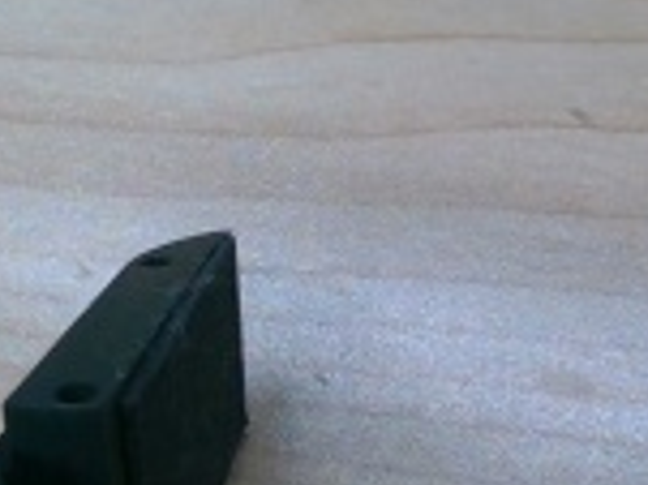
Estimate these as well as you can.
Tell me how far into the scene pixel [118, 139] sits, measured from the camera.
13.1 centimeters.
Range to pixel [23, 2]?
14.5 centimeters.
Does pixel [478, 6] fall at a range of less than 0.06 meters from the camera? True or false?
False.
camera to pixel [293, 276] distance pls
11.7 centimeters.
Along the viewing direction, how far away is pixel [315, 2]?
14.0 centimeters.
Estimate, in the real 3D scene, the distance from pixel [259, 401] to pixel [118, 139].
4.3 centimeters.
